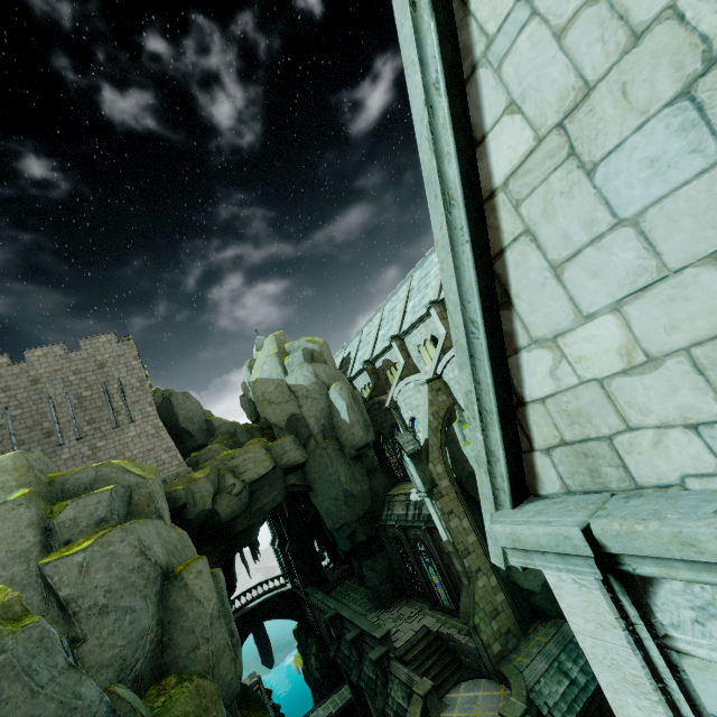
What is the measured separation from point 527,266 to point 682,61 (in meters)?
1.05

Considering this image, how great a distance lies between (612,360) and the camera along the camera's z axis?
1.99 m

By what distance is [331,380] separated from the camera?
30.2 m

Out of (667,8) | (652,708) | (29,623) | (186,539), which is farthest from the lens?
(186,539)

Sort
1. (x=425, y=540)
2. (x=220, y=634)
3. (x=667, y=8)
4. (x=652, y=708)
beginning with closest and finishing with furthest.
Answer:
(x=667, y=8) → (x=652, y=708) → (x=220, y=634) → (x=425, y=540)

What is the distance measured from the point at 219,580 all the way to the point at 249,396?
994 inches

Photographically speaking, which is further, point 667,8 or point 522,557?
point 522,557

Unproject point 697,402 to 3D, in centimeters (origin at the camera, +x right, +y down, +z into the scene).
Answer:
(163, 21, 173)

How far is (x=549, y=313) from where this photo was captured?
87.3 inches

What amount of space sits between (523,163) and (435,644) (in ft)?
88.5

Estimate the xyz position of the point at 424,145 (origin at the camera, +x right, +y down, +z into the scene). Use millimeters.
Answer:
(437, -1423, 2391)

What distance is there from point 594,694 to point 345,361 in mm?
36648

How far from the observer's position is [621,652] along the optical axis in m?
2.01

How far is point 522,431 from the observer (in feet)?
8.63

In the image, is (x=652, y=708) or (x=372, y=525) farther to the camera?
(x=372, y=525)

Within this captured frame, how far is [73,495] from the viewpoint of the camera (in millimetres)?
15570

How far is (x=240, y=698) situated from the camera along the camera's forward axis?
76.6 feet

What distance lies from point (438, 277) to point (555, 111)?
2709cm

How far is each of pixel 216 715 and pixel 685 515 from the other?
15.0 meters

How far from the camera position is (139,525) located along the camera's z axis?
1459cm

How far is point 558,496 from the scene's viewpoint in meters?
2.53

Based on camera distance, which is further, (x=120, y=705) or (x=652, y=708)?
(x=120, y=705)

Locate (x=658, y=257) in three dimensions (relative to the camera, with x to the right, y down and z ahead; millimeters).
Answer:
(1428, -483, 1708)
